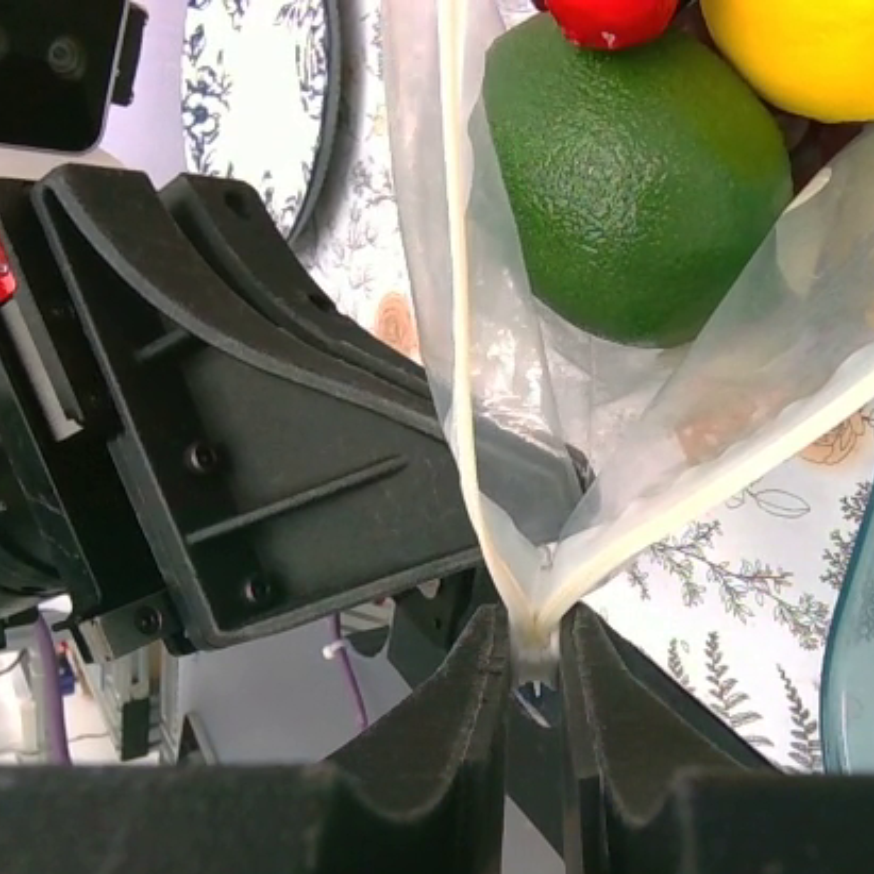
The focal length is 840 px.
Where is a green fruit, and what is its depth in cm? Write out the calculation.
Position in the image: (641, 158)
Endpoints: (614, 54), (691, 337)
Size in the image = √((691 - 614)² + (337 - 54)²) = 293 px
Actual size ≈ 5.7 cm
Depth = focal length · actual size / size in the image = 840 · 5.7 / 293 = 16.3 cm
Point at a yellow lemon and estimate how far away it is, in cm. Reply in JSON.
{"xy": [830, 62], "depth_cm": 15.1}
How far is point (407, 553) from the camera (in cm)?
16.3
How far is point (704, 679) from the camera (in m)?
0.307
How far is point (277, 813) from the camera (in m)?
0.033
